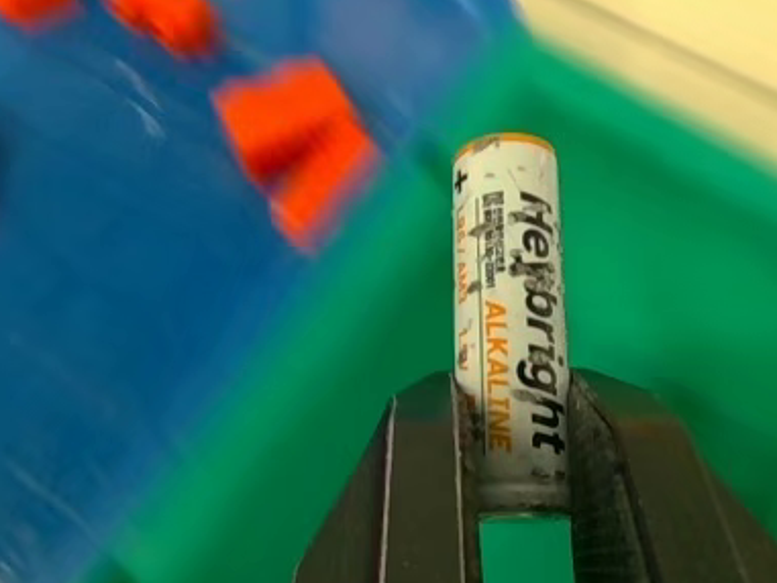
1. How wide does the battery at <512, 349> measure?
13 mm
